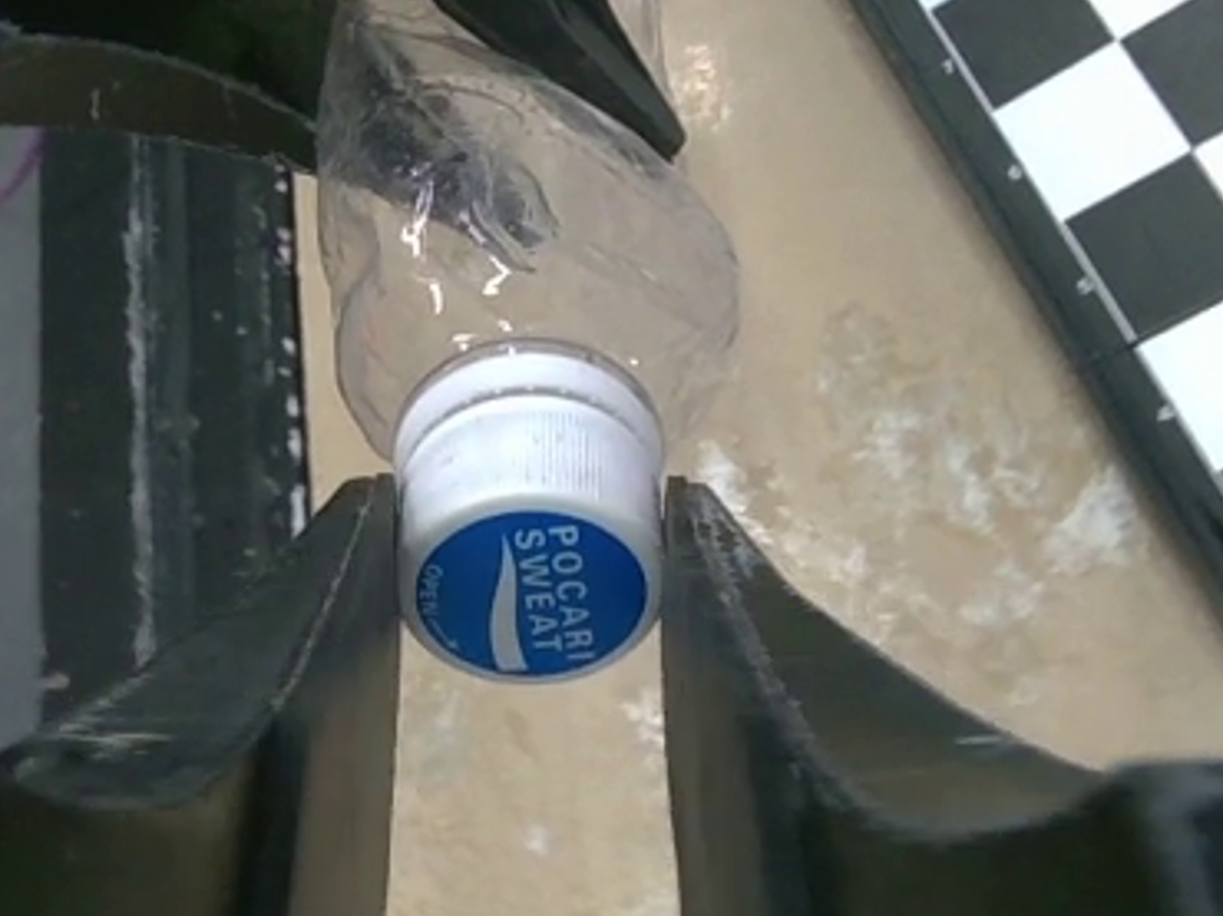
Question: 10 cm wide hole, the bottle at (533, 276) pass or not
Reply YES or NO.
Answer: YES

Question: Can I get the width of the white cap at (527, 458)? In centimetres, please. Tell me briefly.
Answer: Width-wise, the white cap at (527, 458) comes in at 2.7 cm.

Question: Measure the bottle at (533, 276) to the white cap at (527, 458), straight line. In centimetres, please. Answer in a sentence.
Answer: The distance of the bottle at (533, 276) from the white cap at (527, 458) is about 3.4 cm.

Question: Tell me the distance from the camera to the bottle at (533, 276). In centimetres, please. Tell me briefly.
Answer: The depth of the bottle at (533, 276) is 16.3 cm.

